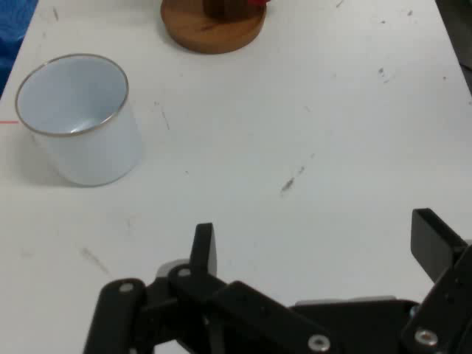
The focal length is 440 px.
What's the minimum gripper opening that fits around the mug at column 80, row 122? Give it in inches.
4.0 in or so.
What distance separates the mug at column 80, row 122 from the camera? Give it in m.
0.520 m from the camera.
